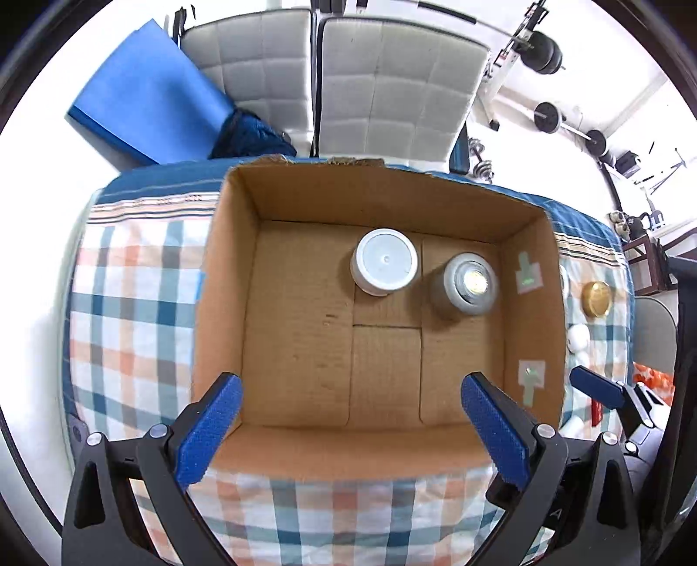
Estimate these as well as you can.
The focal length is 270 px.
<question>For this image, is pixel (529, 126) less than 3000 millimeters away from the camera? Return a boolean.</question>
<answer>true</answer>
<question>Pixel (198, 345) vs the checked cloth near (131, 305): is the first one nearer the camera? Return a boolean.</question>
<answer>true</answer>
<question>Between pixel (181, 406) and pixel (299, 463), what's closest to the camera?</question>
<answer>pixel (299, 463)</answer>
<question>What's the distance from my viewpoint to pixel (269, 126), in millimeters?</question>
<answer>659 millimeters</answer>
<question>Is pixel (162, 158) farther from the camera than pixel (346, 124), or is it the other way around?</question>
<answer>pixel (346, 124)</answer>
